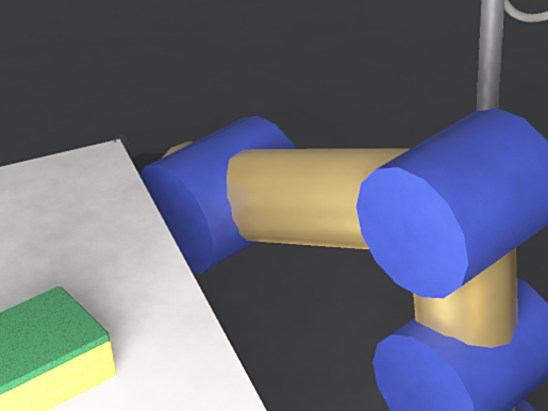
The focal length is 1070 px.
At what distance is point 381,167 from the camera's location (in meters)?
0.795

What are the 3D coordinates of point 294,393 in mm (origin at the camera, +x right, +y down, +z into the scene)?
(20, 185, 1050)

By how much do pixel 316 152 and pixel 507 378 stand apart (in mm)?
241

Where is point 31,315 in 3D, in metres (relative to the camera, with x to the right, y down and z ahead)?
(-0.155, 0.070, 0.682)

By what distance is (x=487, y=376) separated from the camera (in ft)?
2.761

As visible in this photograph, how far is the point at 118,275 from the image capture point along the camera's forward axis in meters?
0.773

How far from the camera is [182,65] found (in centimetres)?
168.8

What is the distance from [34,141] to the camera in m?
1.512

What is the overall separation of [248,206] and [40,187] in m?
0.176

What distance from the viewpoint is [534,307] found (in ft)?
2.907

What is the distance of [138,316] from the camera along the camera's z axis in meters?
0.731

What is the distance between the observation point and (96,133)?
1519mm

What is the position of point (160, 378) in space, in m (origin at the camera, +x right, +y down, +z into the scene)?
(-0.072, 0.110, 0.678)

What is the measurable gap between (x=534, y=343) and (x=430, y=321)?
0.093m

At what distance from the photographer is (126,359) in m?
0.695
